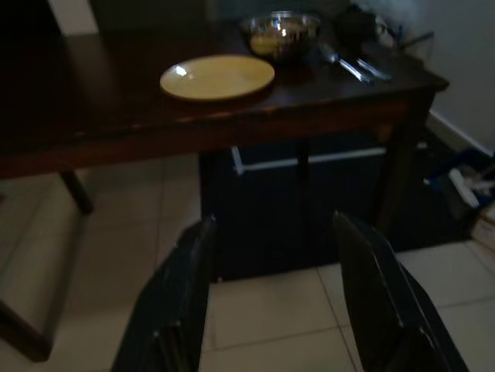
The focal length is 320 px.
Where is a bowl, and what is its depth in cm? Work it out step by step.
Position in the image: (279, 36)
Edge pixels: (246, 42), (319, 29)
Span in the image = √((319 - 246)² + (42 - 29)²) = 74 px
Actual span ≈ 14.8 cm
Depth = focal length · actual span / span in the image = 320 · 14.8 / 74 = 64.0 cm
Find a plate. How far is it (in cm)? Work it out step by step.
Position in the image: (212, 77)
Edge pixels: (160, 83), (274, 71)
Span in the image = √((274 - 160)² + (83 - 71)²) = 115 px
Actual span ≈ 21.3 cm
Depth = focal length · actual span / span in the image = 320 · 21.3 / 115 = 59.3 cm
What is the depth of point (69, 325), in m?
0.915
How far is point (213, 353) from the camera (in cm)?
84.5
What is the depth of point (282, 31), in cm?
65.8
